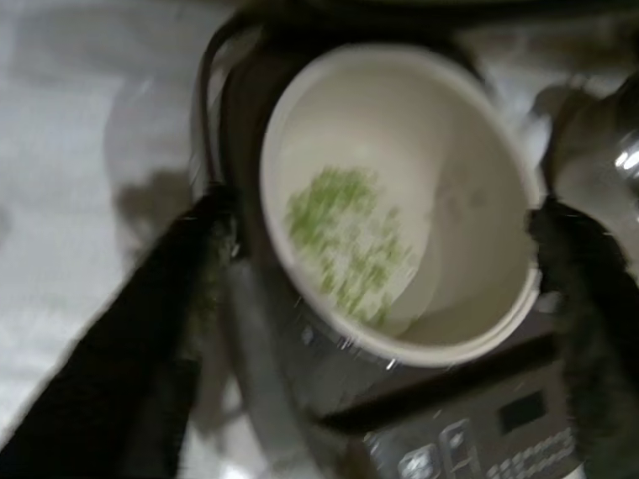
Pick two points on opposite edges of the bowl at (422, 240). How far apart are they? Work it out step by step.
Real size ≈ 22.5 cm
Edges: (311, 63), (490, 349)
Apparent size = √((490 - 311)² + (349 - 63)²) = 337 px
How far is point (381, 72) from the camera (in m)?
0.416
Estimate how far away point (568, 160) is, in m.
0.629
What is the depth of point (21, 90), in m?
0.443
